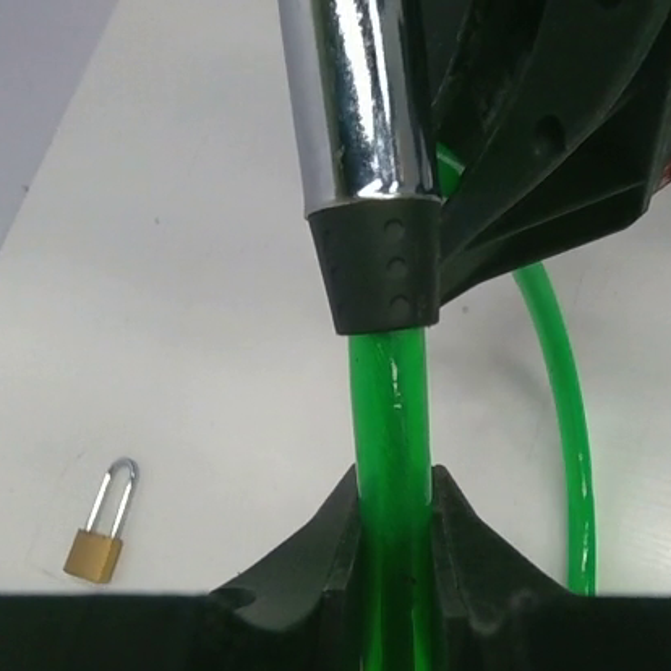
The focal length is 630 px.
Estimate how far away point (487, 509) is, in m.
0.300
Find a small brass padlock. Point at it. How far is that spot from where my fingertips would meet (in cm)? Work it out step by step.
Where the fingertips would meet: pixel (398, 477), depth ~ 14.9 cm
Small brass padlock: pixel (94, 551), depth ~ 36.3 cm
Forward = object depth - fingertip depth = 36.3 - 14.9 = 21.4 cm
Right of the fingertips ~ -18.2 cm
Down from the fingertips ~ 7.1 cm
Total distance = sqrt(forward**2 + right**2 + down**2) = sqrt(21.4**2 + (-18.2)**2 + 7.1**2) = 29.0 cm
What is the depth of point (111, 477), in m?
0.388
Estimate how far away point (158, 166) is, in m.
0.456
